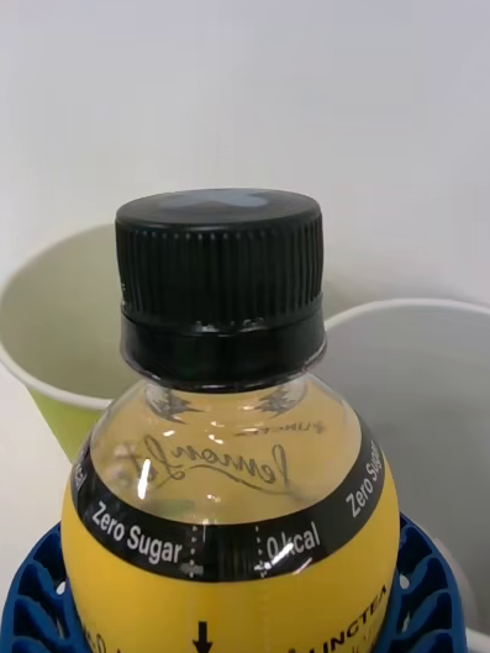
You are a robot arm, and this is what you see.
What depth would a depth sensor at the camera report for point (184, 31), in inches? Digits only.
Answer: 12.4
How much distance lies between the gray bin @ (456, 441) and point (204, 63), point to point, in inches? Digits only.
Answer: 12.1
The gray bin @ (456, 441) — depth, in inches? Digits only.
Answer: 13.3
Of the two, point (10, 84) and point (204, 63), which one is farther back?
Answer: point (10, 84)
